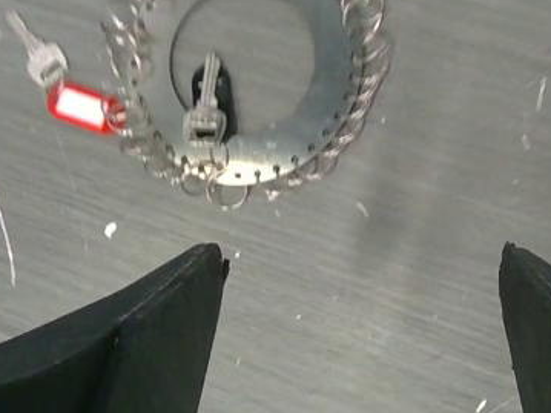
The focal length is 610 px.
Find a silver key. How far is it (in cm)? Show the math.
Position in the image: (203, 125)
Edges: (204, 63), (204, 146)
Size in pixels = 146 - 63 = 83 px
Actual size ~ 4.7 cm
Distance = focal length * actual size / size in pixels = 610 * 4.7 / 83 = 34.5 cm
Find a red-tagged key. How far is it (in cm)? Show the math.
Position in the image: (80, 106)
Edges: (75, 124), (87, 89)
Size in pixels = sqrt((87 - 75)**2 + (124 - 89)**2) = 37 px
Actual size ~ 2.2 cm
Distance = focal length * actual size / size in pixels = 610 * 2.2 / 37 = 36.3 cm
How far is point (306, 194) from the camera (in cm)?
33.9
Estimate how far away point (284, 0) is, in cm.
34.1
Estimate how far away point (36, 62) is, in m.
0.360
